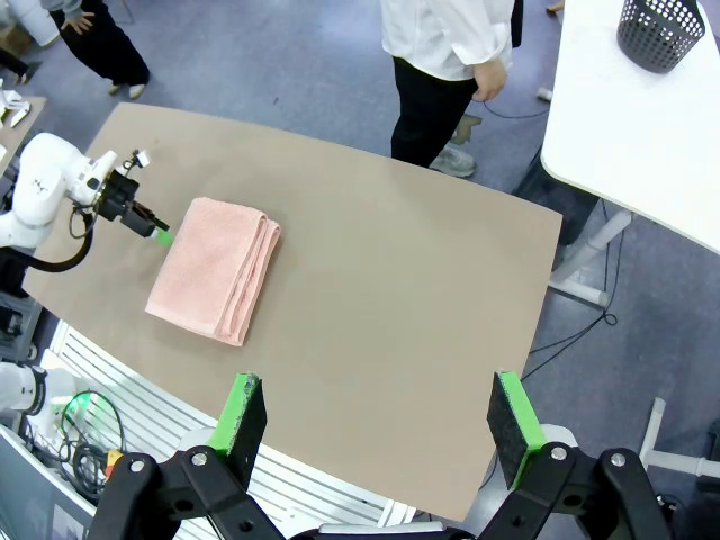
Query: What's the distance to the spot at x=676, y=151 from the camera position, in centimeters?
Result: 74.7 centimeters
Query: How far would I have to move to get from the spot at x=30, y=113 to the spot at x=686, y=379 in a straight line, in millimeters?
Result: 2536 millimeters
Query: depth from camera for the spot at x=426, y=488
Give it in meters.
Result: 0.618 meters
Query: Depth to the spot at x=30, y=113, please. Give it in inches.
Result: 28.2 inches
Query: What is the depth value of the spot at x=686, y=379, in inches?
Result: 53.8 inches
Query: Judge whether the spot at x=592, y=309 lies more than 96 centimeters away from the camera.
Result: Yes
